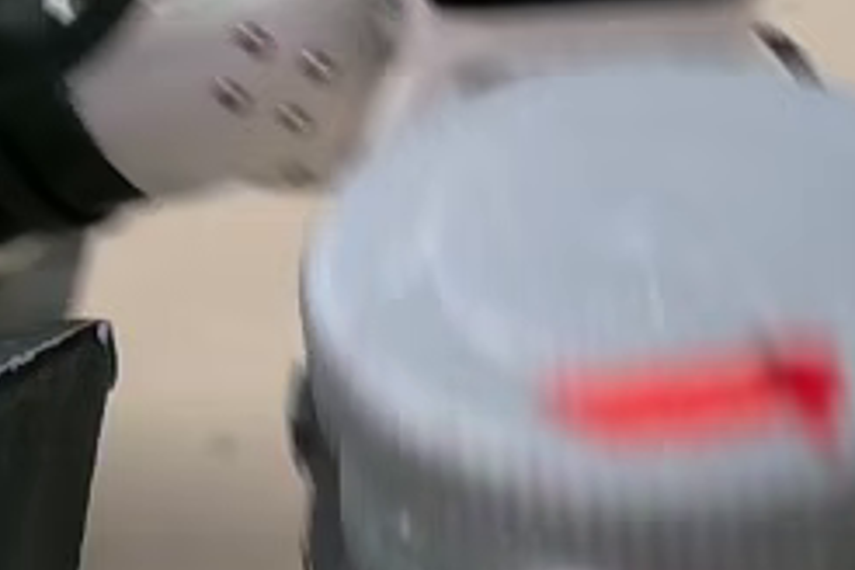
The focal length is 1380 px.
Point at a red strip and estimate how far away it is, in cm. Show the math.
Position in the image: (714, 397)
Edges: (550, 389), (842, 394)
Apparent size = sqrt((842 - 550)**2 + (394 - 389)**2) = 292 px
True size ~ 1.8 cm
Depth = focal length * true size / apparent size = 1380 * 1.8 / 292 = 8.5 cm
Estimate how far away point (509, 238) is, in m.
0.093
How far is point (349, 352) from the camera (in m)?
0.087
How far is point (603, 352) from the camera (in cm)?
8.4
